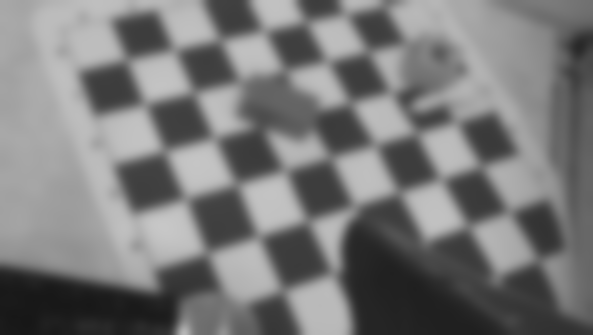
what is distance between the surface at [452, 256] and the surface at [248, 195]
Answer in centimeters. Measured in 3D, the distance from the surface at [452, 256] to the surface at [248, 195] is 14.5cm.
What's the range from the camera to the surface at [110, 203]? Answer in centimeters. The picture puts the surface at [110, 203] at a depth of 45.6cm.
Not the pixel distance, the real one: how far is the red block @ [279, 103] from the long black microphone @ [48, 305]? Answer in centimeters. Taking depth into account, the red block @ [279, 103] and the long black microphone @ [48, 305] are 20.7cm apart.
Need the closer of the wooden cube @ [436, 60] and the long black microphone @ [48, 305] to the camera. Of the wooden cube @ [436, 60] and the long black microphone @ [48, 305], the one in front from the camera's view is the long black microphone.
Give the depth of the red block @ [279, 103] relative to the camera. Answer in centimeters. In camera coordinates, the red block @ [279, 103] has a depth of 50.7cm.
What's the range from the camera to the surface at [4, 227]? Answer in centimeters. From the viewpoint of this photo, the surface at [4, 227] is 42.5cm away.
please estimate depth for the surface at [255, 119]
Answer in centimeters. In camera coordinates, the surface at [255, 119] has a depth of 51.8cm.
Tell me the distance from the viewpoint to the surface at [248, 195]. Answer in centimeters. Relative to the camera, the surface at [248, 195] sits at a depth of 49.5cm.
